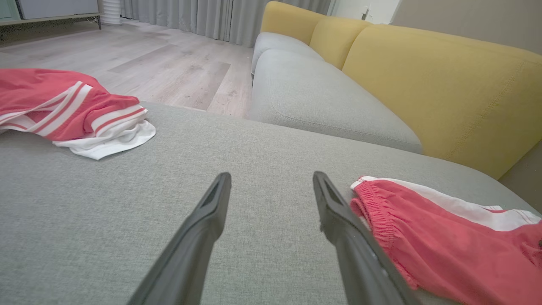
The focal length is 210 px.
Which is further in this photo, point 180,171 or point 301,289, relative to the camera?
point 180,171

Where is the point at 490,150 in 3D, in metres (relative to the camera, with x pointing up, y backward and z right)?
(0.037, -0.626, 0.697)

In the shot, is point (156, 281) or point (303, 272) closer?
point (156, 281)

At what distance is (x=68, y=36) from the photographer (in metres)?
1.75

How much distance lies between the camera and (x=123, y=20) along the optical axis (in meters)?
2.83

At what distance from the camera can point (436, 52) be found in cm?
76.2

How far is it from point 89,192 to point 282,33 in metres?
2.79

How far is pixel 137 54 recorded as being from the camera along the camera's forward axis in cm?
176.0

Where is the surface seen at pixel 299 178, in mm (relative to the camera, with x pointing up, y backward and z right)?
(-23, -284, 38)

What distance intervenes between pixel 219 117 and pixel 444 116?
0.74 metres

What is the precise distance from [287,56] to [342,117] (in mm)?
735

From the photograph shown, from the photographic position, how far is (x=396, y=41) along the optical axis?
99.6 centimetres

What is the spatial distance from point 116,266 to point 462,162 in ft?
2.97

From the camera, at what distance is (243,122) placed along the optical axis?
41.4 centimetres

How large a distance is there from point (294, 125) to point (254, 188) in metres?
0.37

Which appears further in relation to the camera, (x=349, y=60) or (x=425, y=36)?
(x=349, y=60)

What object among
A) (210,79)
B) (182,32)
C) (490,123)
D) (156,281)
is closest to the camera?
(156,281)

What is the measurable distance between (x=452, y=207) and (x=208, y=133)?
367 millimetres

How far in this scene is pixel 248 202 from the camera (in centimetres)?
23.3

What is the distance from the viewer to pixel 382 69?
3.463 feet

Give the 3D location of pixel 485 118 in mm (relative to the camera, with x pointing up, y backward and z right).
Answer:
(128, -579, 632)

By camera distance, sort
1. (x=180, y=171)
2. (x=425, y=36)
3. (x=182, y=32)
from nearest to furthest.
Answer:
(x=180, y=171) < (x=425, y=36) < (x=182, y=32)

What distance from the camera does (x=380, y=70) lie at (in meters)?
1.07
